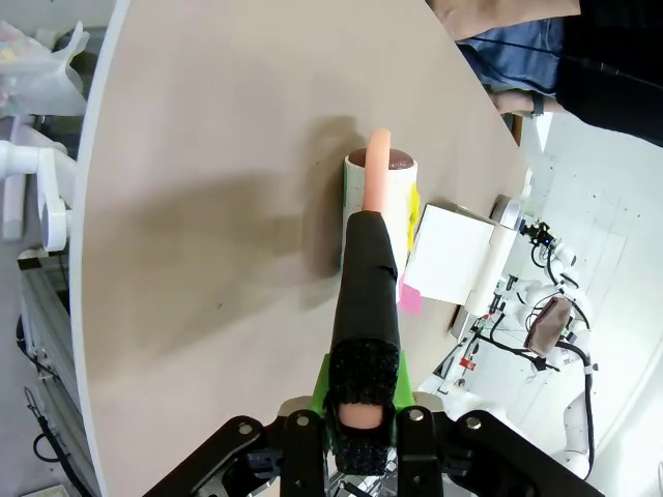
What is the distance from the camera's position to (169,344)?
6.81 inches

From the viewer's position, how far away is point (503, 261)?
15.64 inches

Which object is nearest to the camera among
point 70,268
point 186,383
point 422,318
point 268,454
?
point 268,454

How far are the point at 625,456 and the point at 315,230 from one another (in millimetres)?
3912

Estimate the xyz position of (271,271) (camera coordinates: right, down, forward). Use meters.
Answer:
(-0.036, 0.011, 0.221)

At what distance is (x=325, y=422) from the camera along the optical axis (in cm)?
10.8

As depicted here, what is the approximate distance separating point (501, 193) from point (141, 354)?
31.59 inches

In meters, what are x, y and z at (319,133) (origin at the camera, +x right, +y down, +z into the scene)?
(-0.008, -0.069, 0.208)

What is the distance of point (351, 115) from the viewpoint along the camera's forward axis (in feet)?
0.74

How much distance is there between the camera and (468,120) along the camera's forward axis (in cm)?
41.4

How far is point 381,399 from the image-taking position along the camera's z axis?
0.11m

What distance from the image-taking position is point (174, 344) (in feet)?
0.58

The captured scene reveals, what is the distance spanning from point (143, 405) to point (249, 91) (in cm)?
16.6

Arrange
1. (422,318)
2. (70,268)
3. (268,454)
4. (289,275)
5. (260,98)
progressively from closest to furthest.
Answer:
(268,454), (70,268), (260,98), (289,275), (422,318)

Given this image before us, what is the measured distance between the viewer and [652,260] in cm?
268.4

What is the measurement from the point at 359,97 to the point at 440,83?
0.444 ft

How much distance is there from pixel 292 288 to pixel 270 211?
64 millimetres

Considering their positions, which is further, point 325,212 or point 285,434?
point 325,212

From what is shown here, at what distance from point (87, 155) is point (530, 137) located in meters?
3.99

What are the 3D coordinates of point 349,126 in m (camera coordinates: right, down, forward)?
(0.011, -0.080, 0.228)

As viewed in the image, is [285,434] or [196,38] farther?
[196,38]

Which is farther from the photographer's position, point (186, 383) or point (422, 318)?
point (422, 318)

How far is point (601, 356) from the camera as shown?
3027mm
